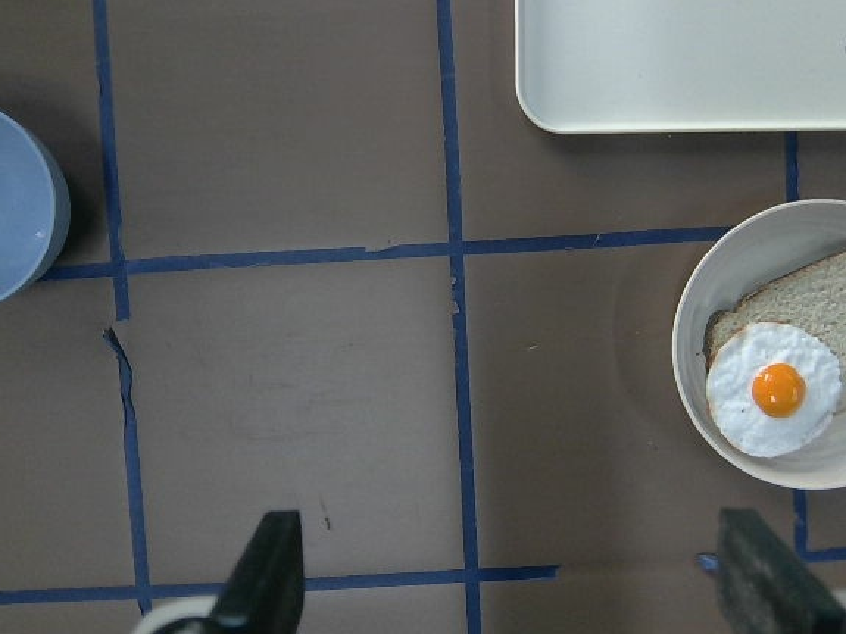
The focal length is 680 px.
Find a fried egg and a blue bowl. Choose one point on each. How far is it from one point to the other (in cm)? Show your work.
Fried egg: at (773, 383), depth ≈ 45.8 cm
Blue bowl: at (24, 206), depth ≈ 48.0 cm
Gap in the image plane ≈ 53.1 cm
Depth gap = 48.0 - 45.8 = 2.2 cm
Total distance = √(gap in the image plane² + depth gap²) = √(53.1² + 2.2²) = 53.1 cm
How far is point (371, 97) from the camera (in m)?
0.48
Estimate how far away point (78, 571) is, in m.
0.50
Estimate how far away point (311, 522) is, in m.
0.50
